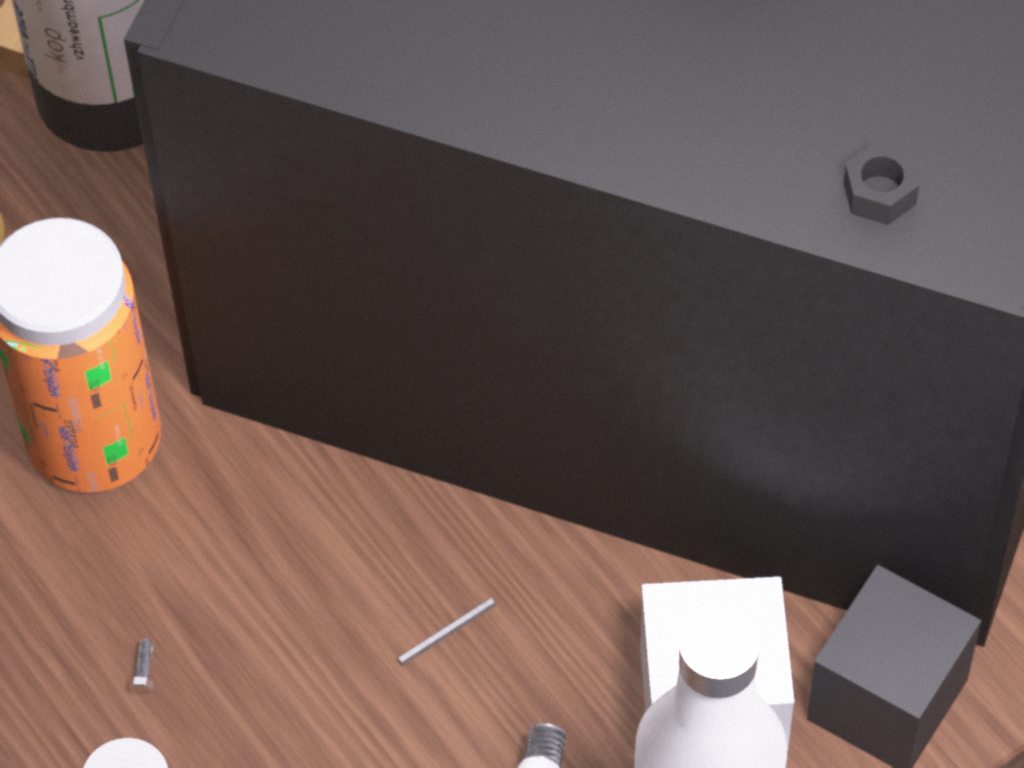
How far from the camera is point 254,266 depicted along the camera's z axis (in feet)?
4.825

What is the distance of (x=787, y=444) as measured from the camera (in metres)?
1.433

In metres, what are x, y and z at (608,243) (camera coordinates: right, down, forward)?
(0.038, -0.056, 1.352)

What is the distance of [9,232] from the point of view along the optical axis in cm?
164.9

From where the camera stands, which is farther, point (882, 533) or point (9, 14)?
point (9, 14)

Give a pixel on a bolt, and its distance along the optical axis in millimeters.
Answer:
(143, 669), 1520 millimeters

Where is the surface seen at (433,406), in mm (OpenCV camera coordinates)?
(-35, 10, 1517)

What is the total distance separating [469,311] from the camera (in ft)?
4.713

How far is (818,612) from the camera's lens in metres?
1.537

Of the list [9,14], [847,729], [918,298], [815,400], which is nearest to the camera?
[918,298]

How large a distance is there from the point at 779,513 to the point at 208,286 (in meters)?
0.269

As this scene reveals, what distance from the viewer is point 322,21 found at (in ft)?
4.484

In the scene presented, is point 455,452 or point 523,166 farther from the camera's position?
point 455,452

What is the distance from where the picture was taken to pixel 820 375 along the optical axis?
137.8 centimetres

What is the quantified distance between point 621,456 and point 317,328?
14.4cm

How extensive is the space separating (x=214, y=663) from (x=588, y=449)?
0.195 metres

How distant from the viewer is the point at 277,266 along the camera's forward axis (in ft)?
4.802

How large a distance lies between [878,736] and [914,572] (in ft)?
0.239
